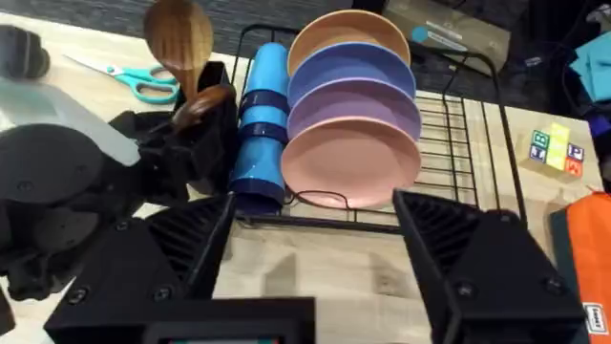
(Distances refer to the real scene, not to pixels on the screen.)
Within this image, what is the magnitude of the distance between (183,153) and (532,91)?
6.980ft

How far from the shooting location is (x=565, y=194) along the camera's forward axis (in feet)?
1.93

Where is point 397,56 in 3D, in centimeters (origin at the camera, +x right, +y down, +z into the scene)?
(10.9, -13.6, 43.1)

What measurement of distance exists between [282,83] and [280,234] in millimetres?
219

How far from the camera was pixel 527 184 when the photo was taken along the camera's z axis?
0.59m

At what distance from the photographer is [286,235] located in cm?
50.4

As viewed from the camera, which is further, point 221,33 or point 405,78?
point 221,33

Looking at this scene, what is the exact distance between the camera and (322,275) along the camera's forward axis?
48.6cm

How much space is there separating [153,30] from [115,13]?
179.0cm

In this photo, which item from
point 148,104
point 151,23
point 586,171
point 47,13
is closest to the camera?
point 151,23

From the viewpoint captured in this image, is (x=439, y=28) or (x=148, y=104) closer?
(x=148, y=104)

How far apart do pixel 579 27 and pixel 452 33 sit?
0.81m

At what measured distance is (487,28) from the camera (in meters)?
1.88

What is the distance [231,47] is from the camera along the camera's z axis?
71.34 inches

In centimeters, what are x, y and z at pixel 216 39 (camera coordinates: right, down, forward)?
(-48.8, -66.6, 182.4)

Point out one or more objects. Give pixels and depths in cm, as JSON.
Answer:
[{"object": "upright spoon", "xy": [179, 38], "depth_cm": 39.1}]

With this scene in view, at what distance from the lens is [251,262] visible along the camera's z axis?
1.582ft

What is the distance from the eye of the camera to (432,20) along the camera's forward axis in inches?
72.94
